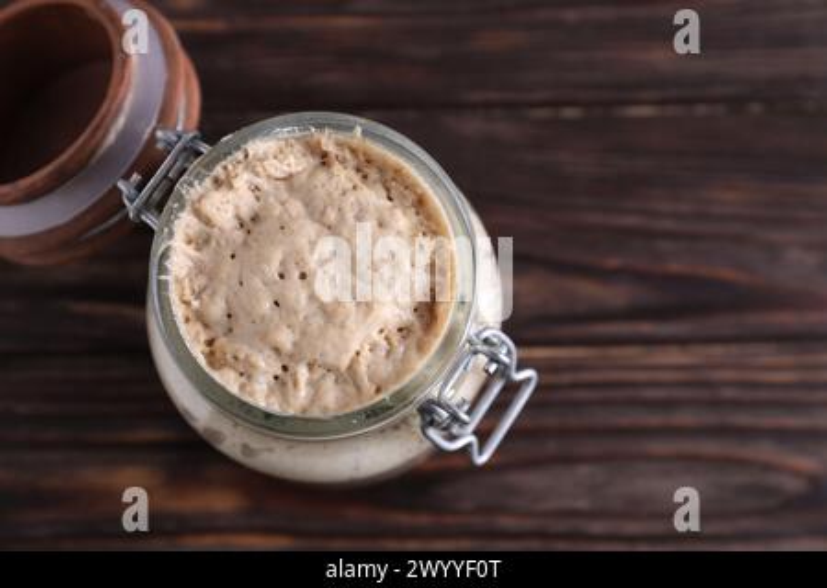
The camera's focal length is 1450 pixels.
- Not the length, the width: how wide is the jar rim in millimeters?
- 95 mm.
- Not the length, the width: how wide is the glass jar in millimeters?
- 106 mm.
